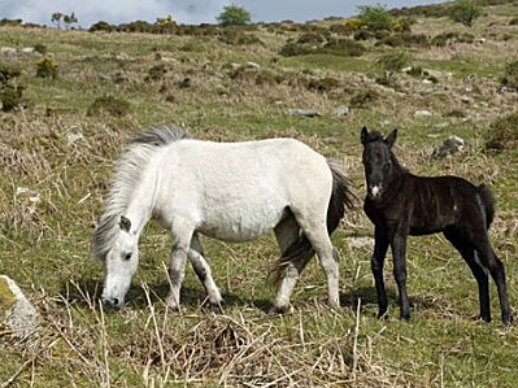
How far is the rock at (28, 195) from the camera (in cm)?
1280.5
